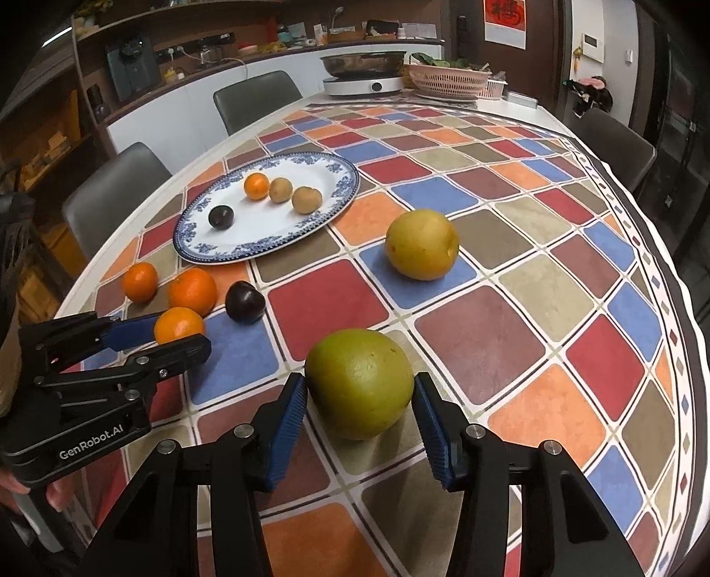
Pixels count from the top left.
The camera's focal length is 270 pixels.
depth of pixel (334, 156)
Somewhere near 0.309 m.

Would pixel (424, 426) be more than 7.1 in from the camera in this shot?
No.

